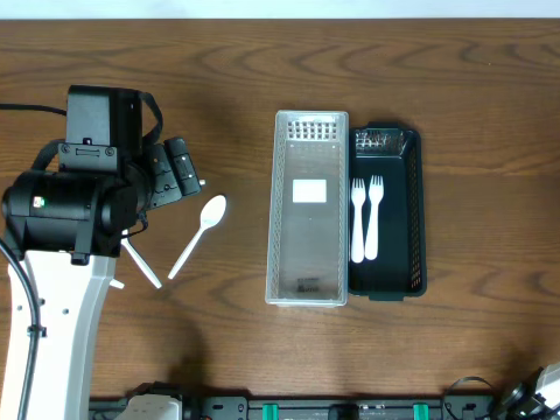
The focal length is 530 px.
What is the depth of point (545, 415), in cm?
67.7
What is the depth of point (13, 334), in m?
0.386
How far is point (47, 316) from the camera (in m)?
0.385
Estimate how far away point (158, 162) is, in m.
0.576
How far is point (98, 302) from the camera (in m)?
0.423
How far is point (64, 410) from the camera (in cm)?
38.4
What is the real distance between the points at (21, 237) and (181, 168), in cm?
22.7
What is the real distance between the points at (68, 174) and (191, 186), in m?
0.199
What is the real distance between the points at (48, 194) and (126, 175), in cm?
9.0
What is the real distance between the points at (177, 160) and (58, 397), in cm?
29.0
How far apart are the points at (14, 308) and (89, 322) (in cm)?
5.3
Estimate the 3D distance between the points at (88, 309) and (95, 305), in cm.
1.1
